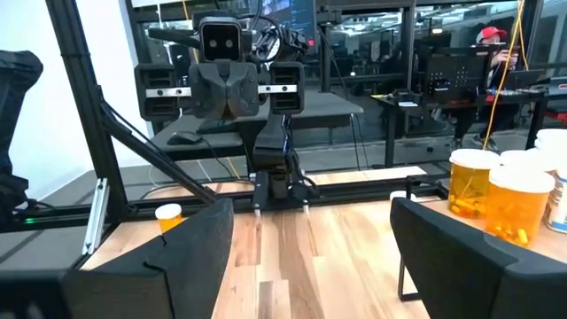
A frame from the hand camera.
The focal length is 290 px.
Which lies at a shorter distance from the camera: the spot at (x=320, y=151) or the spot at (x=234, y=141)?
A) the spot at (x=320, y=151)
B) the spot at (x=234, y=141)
B
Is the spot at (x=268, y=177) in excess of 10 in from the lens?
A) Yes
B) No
A
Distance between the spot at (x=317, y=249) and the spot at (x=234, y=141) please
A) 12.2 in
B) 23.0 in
B
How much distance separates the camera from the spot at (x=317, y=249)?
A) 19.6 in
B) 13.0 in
A
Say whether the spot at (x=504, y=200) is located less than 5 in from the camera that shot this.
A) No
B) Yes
A
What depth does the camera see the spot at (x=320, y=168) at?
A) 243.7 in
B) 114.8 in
B
